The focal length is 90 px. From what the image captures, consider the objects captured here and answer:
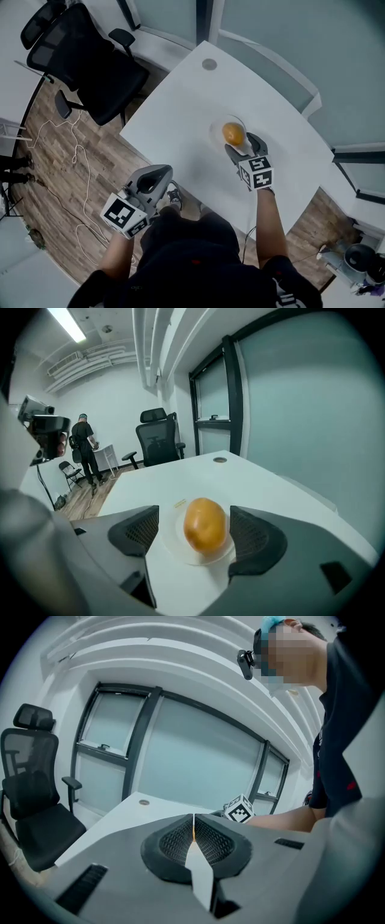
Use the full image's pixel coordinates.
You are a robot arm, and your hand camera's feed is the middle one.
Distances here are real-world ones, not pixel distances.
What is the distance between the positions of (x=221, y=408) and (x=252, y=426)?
464mm

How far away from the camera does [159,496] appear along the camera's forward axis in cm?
28.3

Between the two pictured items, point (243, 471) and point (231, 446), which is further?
point (231, 446)

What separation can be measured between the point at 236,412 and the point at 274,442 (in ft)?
1.36

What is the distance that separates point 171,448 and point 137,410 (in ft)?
6.01

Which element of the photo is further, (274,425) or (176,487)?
(274,425)

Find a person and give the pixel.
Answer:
(85, 449)

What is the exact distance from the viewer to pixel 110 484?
157.8 centimetres

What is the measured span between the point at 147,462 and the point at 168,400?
5.293 feet

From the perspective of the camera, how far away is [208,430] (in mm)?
1378

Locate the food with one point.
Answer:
(204, 525)

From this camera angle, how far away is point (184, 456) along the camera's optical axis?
1818 mm

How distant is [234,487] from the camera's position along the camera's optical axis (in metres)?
0.29

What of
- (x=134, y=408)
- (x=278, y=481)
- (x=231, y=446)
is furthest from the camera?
(x=134, y=408)

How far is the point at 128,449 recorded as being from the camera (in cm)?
226.7

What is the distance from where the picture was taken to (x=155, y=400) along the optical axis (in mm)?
2115

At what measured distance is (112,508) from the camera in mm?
235

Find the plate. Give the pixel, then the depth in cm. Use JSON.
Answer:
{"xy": [174, 543], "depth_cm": 15.4}

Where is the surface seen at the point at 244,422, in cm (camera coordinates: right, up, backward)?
(49.5, 36.9, -77.1)

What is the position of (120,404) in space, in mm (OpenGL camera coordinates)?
(-1858, 1480, -1774)
